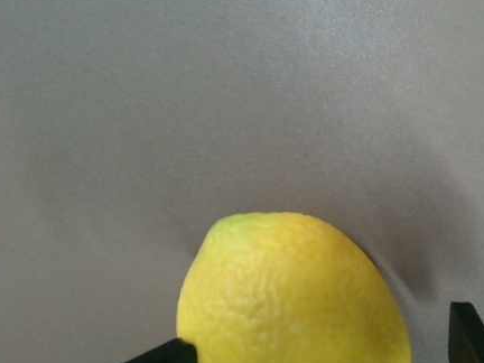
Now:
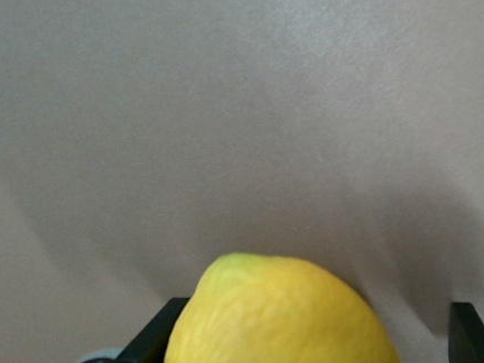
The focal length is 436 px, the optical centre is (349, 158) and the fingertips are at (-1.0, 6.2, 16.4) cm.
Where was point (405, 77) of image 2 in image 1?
[424, 77]
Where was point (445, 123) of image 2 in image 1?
[461, 119]
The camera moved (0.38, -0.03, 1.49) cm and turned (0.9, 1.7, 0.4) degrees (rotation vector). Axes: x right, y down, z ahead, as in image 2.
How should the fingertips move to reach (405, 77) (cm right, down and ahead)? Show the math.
Same point in image 1: (424, 77)
Lens distortion: small
With the camera's turn undone = (424, 77) rotated by (-0.9, -1.7, -0.4) degrees = (410, 84)
Disparity in y = 84 − 77 = 7 px, too small to triangulate
Estimated depth ≈ 15.0 cm
Right of the camera = (x − centre x) × depth ÷ focal length = (405 − 349) × 15.0 ÷ 436 = 1.9 cm
Down from the camera = (y − centre y) × depth ÷ focal length = (77 − 158) × 15.0 ÷ 436 = -2.8 cm
Offset = (right, down, depth) − fingertips = (1.9, -2.8, 15.0) − (-1.0, 6.2, 16.4) = (2.9, -9.0, -1.4) cm
Between the fingers? no
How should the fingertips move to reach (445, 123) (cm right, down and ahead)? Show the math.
Same point in image 1: (461, 119)
Lens distortion: small
With the camera's turn undone = (461, 119) rotated by (-0.9, -1.7, -0.4) degrees = (447, 125)
Disparity in x = 447 − 445 = 2 px, too small to triangulate
Estimated depth ≈ 14.9 cm
Right of the camera = (x − centre x) × depth ÷ focal length = (445 − 349) × 14.9 ÷ 436 = 3.3 cm
Down from the camera = (y − centre y) × depth ÷ focal length = (123 − 158) × 14.9 ÷ 436 = -1.2 cm
Offset = (right, down, depth) − fingertips = (3.3, -1.2, 14.9) − (-1.0, 6.2, 16.4) = (4.3, -7.4, -1.5) cm
Between the fingers? no
